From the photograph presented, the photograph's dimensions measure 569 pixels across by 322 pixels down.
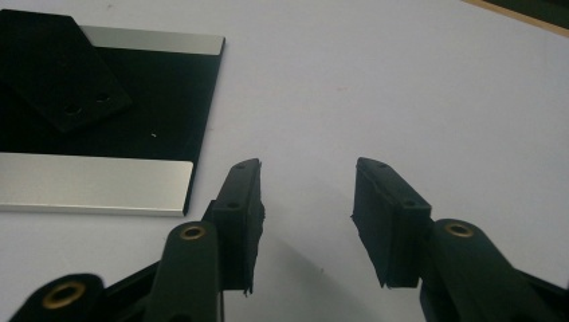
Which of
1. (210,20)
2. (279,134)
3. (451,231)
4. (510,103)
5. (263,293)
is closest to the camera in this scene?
(451,231)

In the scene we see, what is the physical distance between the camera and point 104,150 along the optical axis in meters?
0.155

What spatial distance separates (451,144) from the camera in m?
0.189

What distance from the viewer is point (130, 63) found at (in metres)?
0.202

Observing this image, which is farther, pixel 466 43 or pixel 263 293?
pixel 466 43

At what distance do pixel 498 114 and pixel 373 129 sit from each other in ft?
0.338

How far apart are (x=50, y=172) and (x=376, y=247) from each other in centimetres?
15.9

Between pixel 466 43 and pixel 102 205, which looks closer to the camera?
pixel 102 205

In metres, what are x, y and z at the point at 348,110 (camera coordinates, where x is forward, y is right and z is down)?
(0.199, 0.044, -0.034)

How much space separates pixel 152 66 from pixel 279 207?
0.138 meters

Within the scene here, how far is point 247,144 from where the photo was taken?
17.1 cm

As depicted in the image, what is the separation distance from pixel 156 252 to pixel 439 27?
1.049 feet

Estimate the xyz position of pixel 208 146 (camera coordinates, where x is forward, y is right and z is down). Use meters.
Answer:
(0.167, -0.043, -0.008)

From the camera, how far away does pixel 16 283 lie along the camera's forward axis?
11.3 centimetres

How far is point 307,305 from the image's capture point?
119 mm

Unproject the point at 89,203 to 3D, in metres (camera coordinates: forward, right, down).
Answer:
(0.137, -0.092, 0.020)

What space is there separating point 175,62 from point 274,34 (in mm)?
92

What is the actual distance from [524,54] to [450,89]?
0.115 m

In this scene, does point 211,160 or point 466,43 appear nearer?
point 211,160

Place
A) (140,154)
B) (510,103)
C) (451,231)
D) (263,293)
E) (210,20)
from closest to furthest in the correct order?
(451,231), (263,293), (140,154), (510,103), (210,20)

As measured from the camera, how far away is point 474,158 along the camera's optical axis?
0.182m

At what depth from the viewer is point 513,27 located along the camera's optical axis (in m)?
0.306

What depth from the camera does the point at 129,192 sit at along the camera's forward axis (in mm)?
143
